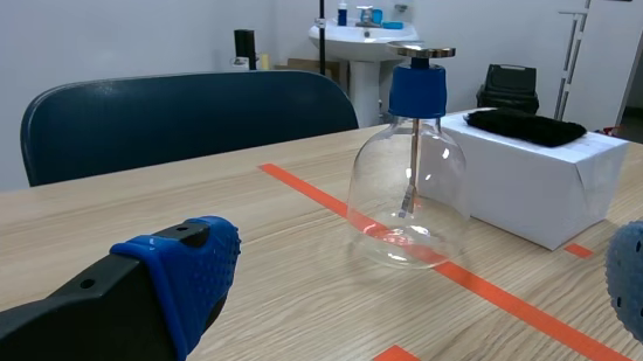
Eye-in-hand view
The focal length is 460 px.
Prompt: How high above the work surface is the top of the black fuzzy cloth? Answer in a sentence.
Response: Measured up from the work surface, the highest point of the black fuzzy cloth is at 8.9 cm.

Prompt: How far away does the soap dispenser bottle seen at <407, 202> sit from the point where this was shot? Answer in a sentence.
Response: The estimated depth of the soap dispenser bottle seen at <407, 202> from the camera is 31.2 cm.

